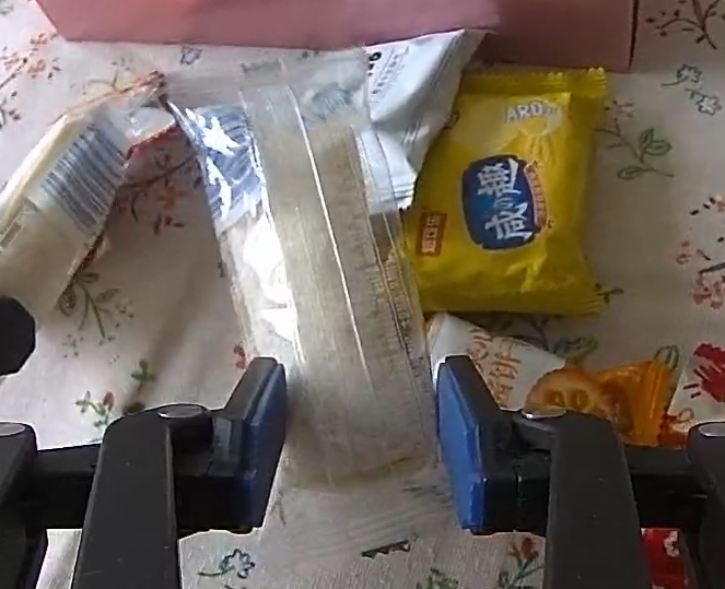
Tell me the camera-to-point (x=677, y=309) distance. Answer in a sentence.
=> From the lens, point (x=677, y=309) is about 223 millimeters away.
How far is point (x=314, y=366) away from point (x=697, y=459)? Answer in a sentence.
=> The distance from point (x=314, y=366) to point (x=697, y=459) is 68 millimeters.
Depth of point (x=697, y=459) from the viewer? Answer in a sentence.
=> The estimated depth of point (x=697, y=459) from the camera is 85 millimeters.
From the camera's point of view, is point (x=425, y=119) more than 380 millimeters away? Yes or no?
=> No.
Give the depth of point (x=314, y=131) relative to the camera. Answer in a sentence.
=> Point (x=314, y=131) sits 148 millimeters from the camera.
